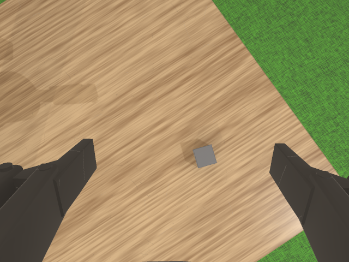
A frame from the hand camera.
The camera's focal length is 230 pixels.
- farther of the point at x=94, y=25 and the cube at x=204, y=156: the point at x=94, y=25
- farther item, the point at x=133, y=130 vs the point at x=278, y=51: the point at x=278, y=51
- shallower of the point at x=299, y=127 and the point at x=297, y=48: the point at x=299, y=127
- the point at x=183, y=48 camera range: 38.2 cm
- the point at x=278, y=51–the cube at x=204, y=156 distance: 120.1 cm
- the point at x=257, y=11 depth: 131.6 cm
